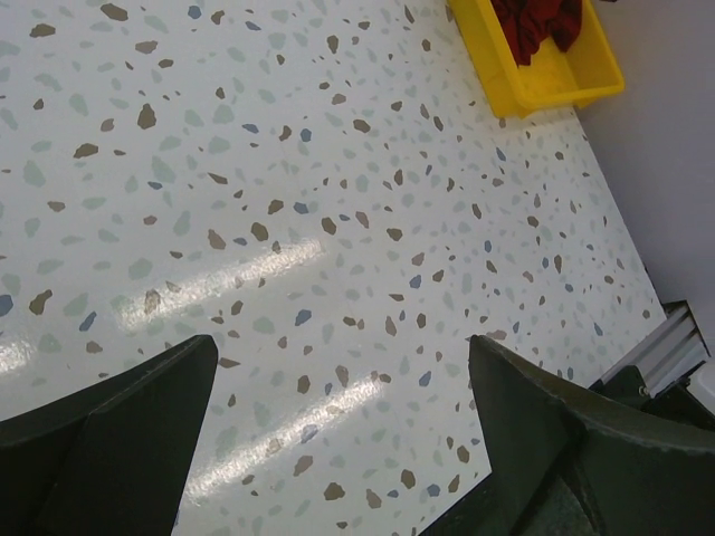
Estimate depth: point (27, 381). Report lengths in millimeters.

301 mm

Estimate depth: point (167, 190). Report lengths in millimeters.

372 mm

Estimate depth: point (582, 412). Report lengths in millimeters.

81 mm

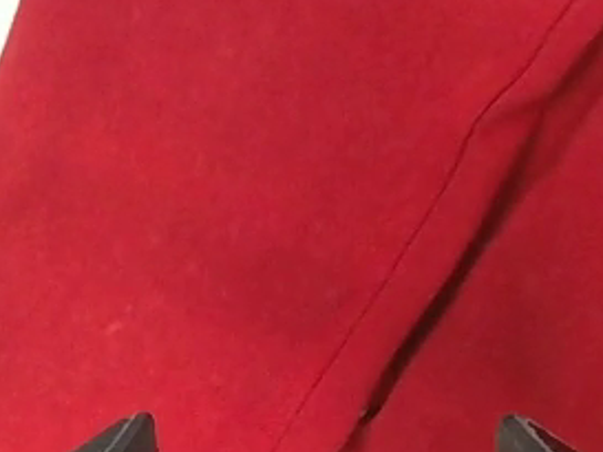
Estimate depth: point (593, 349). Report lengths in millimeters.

189 mm

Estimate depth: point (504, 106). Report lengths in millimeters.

186 mm

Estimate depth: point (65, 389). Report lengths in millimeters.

236 mm

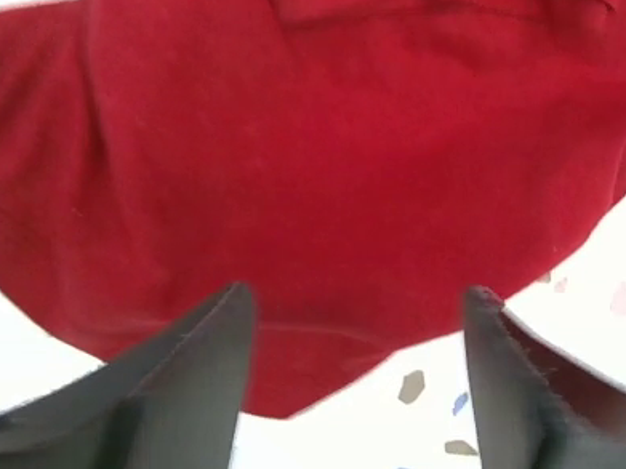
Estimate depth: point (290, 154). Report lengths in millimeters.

233 mm

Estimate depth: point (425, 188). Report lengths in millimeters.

238 mm

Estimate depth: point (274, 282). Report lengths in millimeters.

240 mm

